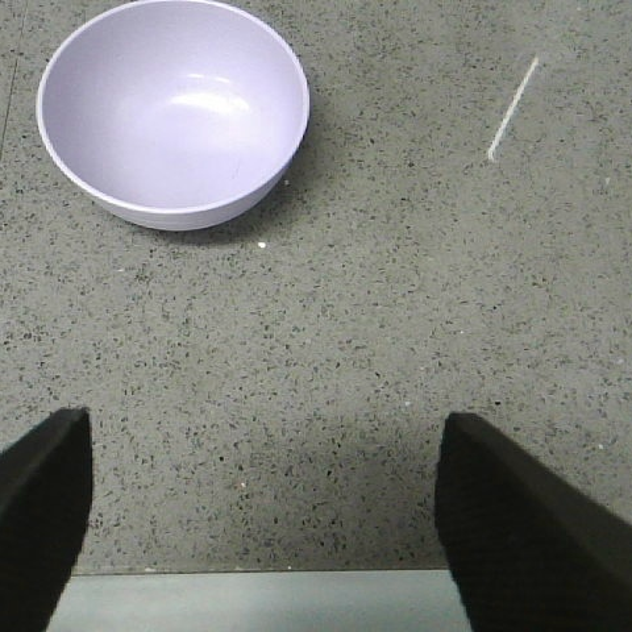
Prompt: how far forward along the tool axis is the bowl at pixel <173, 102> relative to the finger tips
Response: 0.29 metres ahead.

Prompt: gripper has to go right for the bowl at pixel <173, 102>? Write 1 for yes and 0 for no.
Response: 0

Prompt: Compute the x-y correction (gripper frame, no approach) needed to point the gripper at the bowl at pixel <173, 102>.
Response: You'd move 0.05 metres left and 0.04 metres up.

